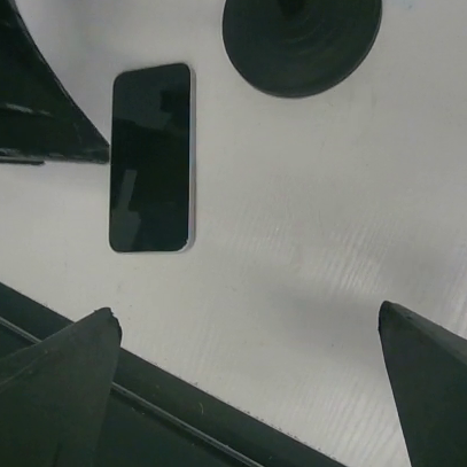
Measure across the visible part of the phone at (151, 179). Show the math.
Actual span ~ 14.4 cm
Opposite edges: (151, 68), (151, 250)
Span in the image = 250 - 68 = 182 px
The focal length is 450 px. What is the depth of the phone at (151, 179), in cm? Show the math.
Depth = focal length * actual span / span in the image = 450 * 14.4 / 182 = 35.6 cm
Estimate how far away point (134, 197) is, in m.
0.35
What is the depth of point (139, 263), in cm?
35.3
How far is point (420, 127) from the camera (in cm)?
28.8
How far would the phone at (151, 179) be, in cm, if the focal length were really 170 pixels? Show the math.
Depth = focal length * actual span / span in the image = 170 * 14.4 / 182 = 13.5 cm
